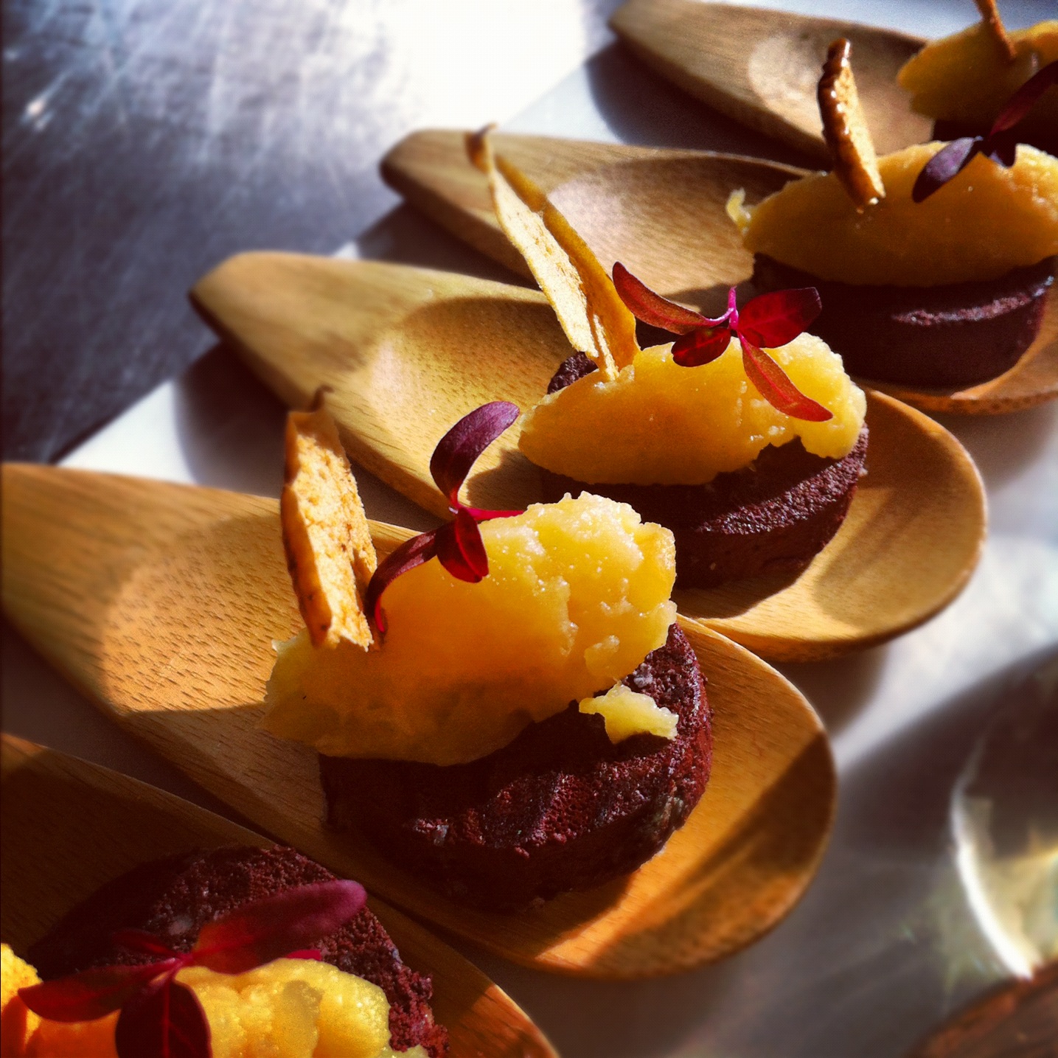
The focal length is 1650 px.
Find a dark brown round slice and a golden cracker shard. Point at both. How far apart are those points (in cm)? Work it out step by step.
Dark brown round slice: pixel (539, 799), depth ≈ 18.7 cm
Golden cracker shard: pixel (559, 264), depth ≈ 19.7 cm
Gap in the image plane ≈ 6.2 cm
Depth gap = 19.7 − 18.7 = 1.0 cm
Straight-line distance = √(gap in the image plane² + depth gap²) = √(6.2² + 1.0²) = 6.3 cm
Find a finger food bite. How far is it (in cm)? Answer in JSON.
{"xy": [510, 694], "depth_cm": 18.7}
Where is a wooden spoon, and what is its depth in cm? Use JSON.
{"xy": [511, 355], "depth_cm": 21.7}
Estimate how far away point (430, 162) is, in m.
0.26
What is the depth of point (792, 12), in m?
0.24
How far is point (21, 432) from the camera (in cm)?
24.5
